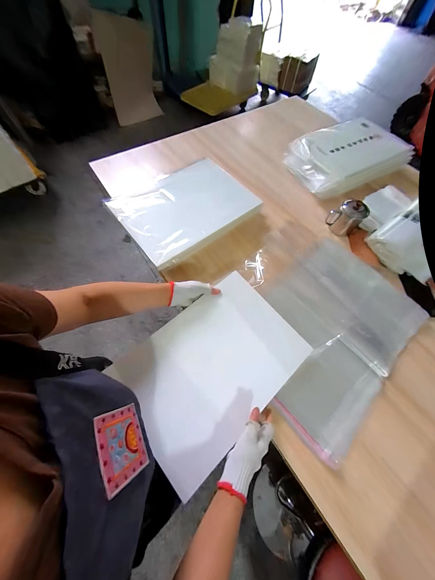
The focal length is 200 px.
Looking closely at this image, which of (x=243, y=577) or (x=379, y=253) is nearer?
(x=379, y=253)

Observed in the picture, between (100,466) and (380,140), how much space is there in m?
1.28

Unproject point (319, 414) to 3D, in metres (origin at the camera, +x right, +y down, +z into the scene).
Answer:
(0.240, 0.293, 0.474)

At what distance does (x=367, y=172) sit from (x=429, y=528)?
1.01m

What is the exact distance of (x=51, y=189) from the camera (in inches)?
75.45

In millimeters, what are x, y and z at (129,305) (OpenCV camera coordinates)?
(-197, 35, 449)

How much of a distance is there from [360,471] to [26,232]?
7.793ft

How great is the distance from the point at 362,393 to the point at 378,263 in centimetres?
40.3

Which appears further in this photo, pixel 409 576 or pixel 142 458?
pixel 409 576

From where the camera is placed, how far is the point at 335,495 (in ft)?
1.41

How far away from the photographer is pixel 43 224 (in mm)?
1675

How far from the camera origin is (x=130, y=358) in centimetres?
48.2

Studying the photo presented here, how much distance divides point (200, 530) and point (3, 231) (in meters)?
2.24

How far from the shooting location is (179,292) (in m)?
0.51

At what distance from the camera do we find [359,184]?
0.81 metres

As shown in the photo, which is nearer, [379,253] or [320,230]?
[379,253]

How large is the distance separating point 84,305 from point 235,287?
0.35 metres

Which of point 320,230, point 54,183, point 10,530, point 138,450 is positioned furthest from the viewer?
point 54,183

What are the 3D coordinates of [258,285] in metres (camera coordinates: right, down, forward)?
(0.126, -0.014, 0.615)

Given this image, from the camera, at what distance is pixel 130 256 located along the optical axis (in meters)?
1.68

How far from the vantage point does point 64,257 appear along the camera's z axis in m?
1.68

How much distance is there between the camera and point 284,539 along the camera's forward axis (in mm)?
1041

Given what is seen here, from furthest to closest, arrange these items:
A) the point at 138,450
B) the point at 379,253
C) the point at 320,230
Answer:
the point at 320,230
the point at 379,253
the point at 138,450
